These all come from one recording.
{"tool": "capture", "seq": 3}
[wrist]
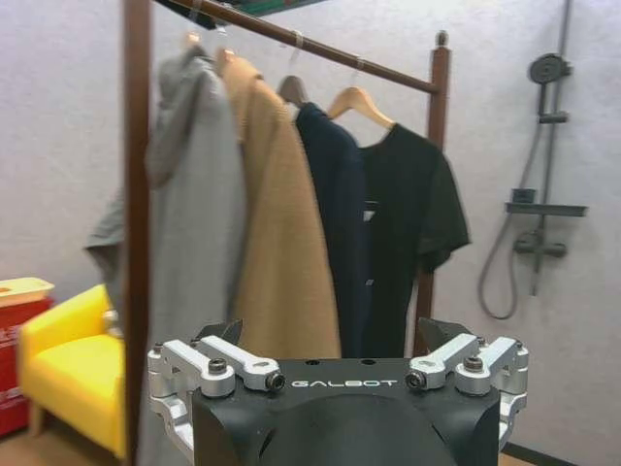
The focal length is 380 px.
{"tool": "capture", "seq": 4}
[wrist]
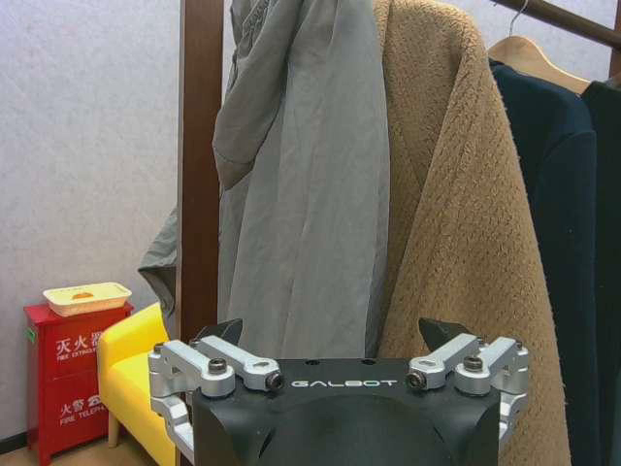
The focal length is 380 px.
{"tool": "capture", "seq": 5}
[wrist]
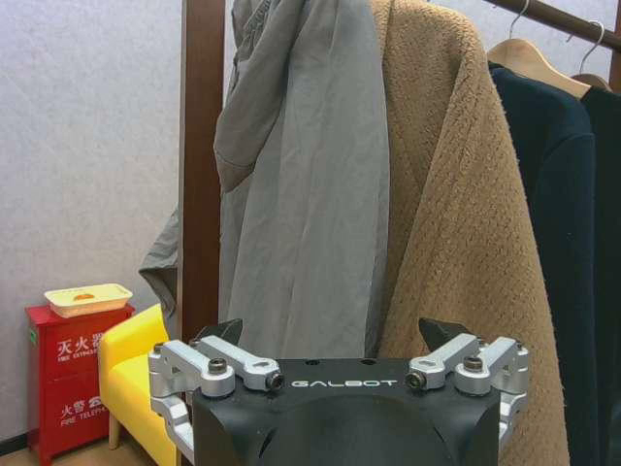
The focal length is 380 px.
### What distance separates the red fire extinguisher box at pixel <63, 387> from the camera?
Around 1.50m

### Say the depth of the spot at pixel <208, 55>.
Around 0.37m

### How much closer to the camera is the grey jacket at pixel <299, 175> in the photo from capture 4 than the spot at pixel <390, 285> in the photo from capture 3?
0.52m

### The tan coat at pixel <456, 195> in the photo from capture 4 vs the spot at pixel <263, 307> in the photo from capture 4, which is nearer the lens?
The tan coat at pixel <456, 195> in the photo from capture 4

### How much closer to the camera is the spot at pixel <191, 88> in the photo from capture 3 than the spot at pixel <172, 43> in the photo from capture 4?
1.36m

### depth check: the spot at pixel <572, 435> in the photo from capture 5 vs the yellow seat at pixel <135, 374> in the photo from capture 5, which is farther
The yellow seat at pixel <135, 374> in the photo from capture 5

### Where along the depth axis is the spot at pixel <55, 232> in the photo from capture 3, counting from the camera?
Around 1.88m

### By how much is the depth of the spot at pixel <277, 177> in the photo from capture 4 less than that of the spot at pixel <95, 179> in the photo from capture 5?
1.39m

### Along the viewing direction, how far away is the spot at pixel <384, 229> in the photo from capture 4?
Around 0.22m

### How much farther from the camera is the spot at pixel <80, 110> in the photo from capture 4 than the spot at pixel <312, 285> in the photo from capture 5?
1.41m

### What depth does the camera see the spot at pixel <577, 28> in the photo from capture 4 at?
Around 0.60m

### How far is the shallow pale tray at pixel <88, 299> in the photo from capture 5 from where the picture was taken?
Around 1.57m

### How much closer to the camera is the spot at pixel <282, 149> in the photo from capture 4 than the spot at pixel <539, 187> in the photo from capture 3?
1.34m

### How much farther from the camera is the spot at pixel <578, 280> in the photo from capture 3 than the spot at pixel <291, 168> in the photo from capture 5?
1.29m

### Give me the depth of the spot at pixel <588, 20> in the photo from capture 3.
Around 1.51m

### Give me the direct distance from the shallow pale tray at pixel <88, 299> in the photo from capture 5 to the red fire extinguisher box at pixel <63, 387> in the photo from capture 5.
Around 0.35m

